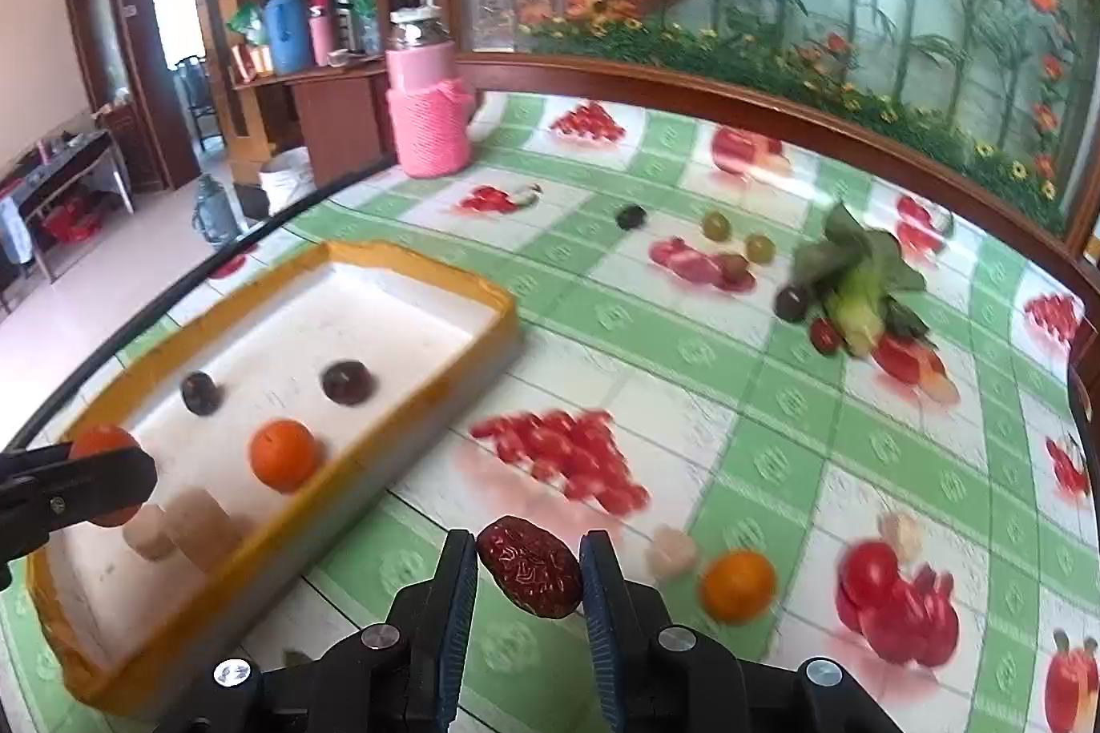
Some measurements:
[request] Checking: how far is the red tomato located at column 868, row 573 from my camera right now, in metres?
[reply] about 0.167 metres
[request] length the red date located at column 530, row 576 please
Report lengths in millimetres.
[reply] about 30 millimetres
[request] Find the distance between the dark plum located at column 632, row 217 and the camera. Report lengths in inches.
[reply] about 14.7 inches
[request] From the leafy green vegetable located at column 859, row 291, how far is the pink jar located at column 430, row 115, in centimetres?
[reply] about 40.0 centimetres
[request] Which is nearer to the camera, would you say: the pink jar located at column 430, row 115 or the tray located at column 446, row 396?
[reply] the tray
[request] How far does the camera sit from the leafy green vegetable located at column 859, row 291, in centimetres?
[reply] about 27.2 centimetres
